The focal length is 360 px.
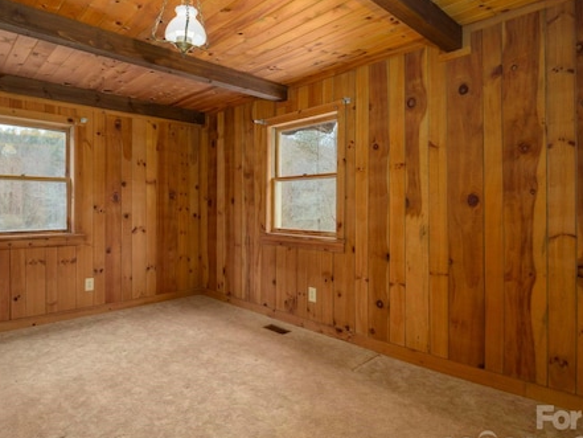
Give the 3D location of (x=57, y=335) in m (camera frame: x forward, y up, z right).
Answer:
(2.97, -1.02, -2.06)

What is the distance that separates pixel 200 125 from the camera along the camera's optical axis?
4.42 m

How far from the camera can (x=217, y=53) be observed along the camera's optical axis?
8.79 ft

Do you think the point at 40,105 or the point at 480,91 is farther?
the point at 40,105

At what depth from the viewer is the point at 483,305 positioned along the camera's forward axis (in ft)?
8.20

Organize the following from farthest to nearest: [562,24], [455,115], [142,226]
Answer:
[142,226]
[455,115]
[562,24]

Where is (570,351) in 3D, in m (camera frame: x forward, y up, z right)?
(2.23, -0.72, 1.53)

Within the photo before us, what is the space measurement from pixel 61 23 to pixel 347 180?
7.70 ft

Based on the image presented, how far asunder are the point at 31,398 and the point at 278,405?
144 cm

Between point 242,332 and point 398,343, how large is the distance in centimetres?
130

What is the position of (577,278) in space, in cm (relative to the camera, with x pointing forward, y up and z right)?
(220, -32, 155)

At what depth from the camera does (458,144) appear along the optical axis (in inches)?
100

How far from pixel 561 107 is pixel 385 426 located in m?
2.01

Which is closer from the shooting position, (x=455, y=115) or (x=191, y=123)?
(x=455, y=115)

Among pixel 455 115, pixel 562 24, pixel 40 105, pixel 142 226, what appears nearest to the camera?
pixel 562 24

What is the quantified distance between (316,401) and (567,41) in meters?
2.48

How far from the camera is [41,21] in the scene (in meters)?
1.92

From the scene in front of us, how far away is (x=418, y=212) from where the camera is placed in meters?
2.73

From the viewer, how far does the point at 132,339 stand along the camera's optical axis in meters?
2.95

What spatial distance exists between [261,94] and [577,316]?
274 centimetres

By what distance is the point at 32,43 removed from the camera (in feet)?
7.54

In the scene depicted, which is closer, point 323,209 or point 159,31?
point 159,31

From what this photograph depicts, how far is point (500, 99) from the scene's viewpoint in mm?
2379
